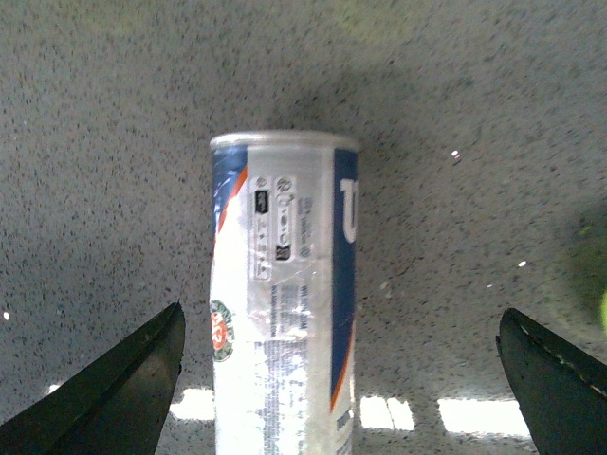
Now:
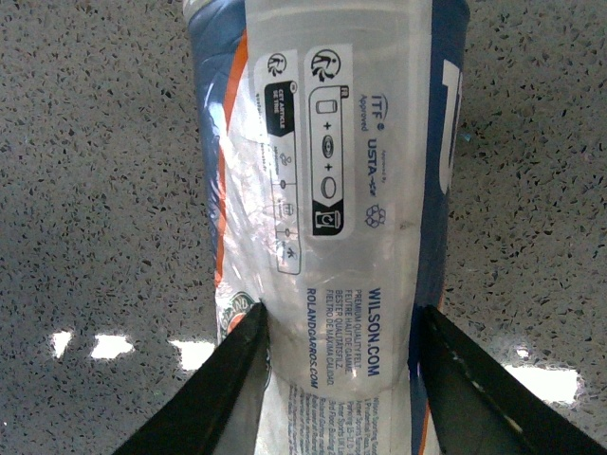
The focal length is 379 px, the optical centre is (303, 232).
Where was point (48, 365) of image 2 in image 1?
hidden
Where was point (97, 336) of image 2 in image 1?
hidden
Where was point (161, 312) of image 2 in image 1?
hidden
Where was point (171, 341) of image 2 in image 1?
hidden
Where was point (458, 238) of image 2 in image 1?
[366, 264]
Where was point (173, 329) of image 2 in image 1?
hidden
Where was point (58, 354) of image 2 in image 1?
hidden
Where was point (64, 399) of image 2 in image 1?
hidden
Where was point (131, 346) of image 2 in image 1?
hidden
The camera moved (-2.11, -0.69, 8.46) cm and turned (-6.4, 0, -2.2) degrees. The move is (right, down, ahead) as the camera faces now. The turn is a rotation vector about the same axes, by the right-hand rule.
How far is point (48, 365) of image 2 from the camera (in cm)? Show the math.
Match in image 1: hidden, so can't triangulate
Depth ≈ 19.0 cm
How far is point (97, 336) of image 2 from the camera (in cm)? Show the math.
Match in image 1: hidden, so can't triangulate
Depth ≈ 18.1 cm
